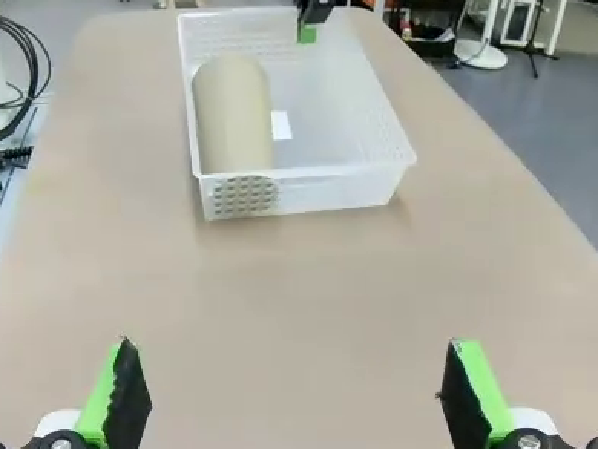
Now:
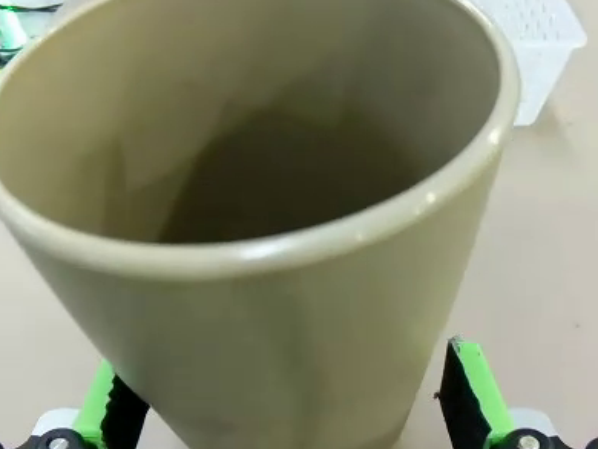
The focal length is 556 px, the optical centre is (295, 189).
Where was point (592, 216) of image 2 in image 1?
[423, 253]
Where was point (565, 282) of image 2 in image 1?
[409, 286]
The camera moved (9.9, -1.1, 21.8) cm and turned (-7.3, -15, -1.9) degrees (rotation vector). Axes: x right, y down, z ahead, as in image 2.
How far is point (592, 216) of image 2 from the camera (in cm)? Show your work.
Match in image 1: (423, 253)
Lens distortion: too large to triangulate
Estimated depth ≈ 26.0 cm
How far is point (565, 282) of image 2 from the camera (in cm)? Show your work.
Match in image 1: (409, 286)
Lens distortion: too large to triangulate
Estimated depth ≈ 23.3 cm
